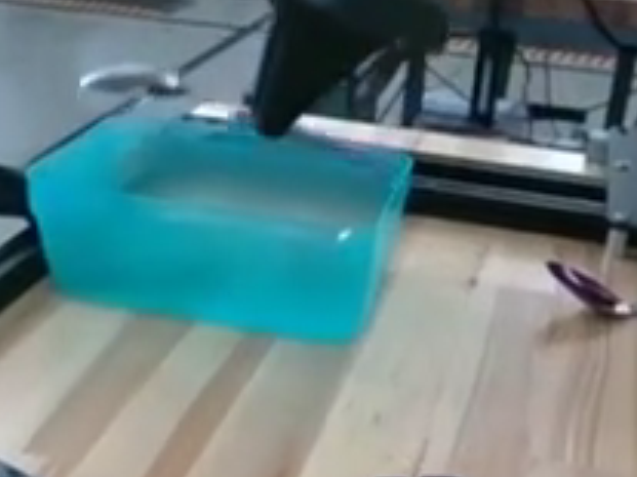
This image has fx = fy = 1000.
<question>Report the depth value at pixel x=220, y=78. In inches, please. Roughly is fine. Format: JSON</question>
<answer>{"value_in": 149}</answer>
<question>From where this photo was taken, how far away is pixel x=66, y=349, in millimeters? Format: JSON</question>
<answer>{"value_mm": 491}</answer>
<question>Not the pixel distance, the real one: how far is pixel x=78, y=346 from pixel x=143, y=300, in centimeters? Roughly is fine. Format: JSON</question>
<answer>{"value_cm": 5}</answer>
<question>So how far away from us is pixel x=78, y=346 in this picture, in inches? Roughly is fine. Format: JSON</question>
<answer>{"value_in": 19}</answer>
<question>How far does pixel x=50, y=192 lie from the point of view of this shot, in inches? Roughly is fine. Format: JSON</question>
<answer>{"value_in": 20}</answer>
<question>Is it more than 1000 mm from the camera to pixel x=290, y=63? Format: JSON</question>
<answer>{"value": false}</answer>
